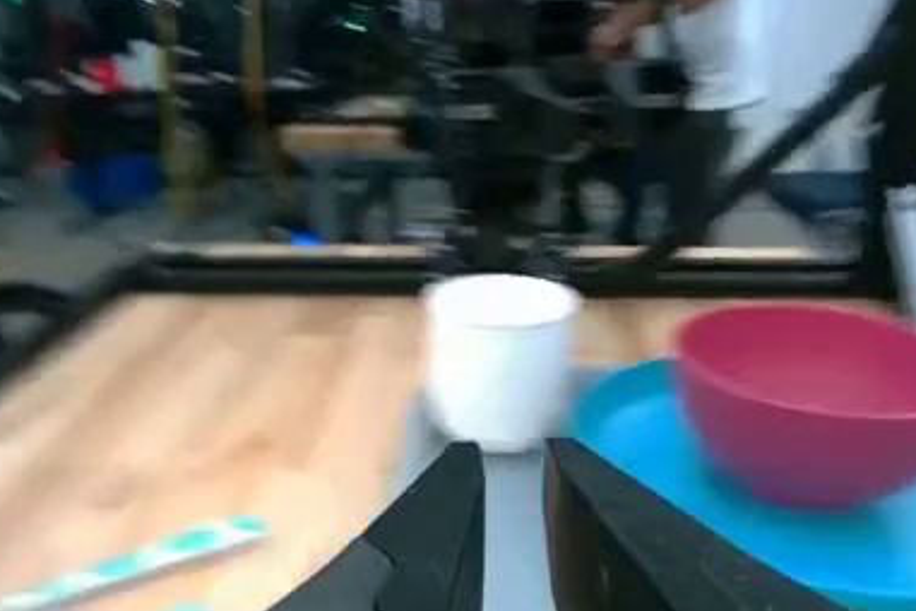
Query: How much do the fingers need to go left or right to get in line with the teal handle at (145, 561) (inches)? Positive means right.
Result: -6.2
Query: In the wrist cam, what up/down offset separates the end effector's pointing axis from the teal handle at (145, 561) (inches)? Positive means down.
Result: +6.7
Query: In gripper-forward terms, how far away is the teal handle at (145, 561) from the tips (inches)?
Result: 8.4
